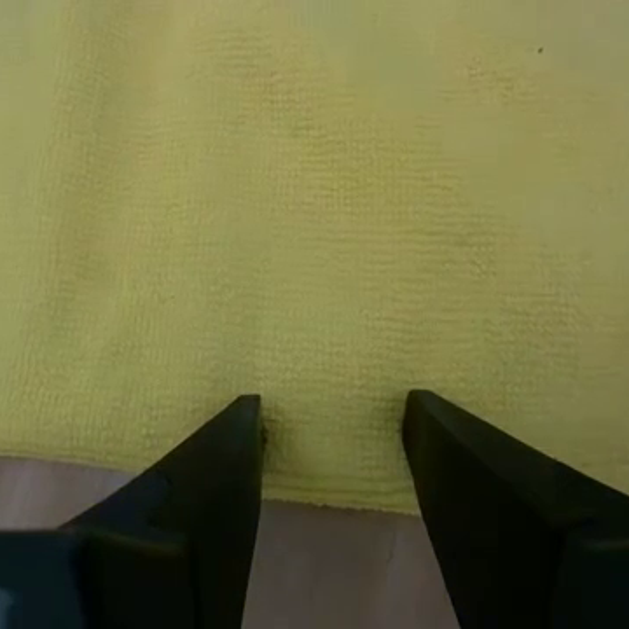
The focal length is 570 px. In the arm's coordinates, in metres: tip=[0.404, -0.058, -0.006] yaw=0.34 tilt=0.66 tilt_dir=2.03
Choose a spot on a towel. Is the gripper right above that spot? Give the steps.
Towel: pixel (96, 215)
Going straight down, the gripper lands at: (331, 419)
Offset right in the picture ≈ -0.049 m
Offset up in the picture ≈ 0.044 m
Picture right, in the arm's axes = (cos(yaw), sin(yaw)) = (cos(0.34), sin(0.34)) = (0.943, 0.333)
Picture up, in the arm's axes = (-sin(yaw), cos(yaw)) = (-0.333, 0.943)
Move = offset right × picture right + offset up × picture up = -0.049 × (0.943, 0.333) + 0.044 × (-0.333, 0.943) = (-0.061, 0.025) m
Target = tip + move = (0.404, -0.058) + (-0.061, 0.025) = (0.343, -0.033) m
Length of the move = √((-0.061)² + 0.025²) = 0.066 m
Lined up (within 0.02 m)? 0.066 ≥ 0.02, so no
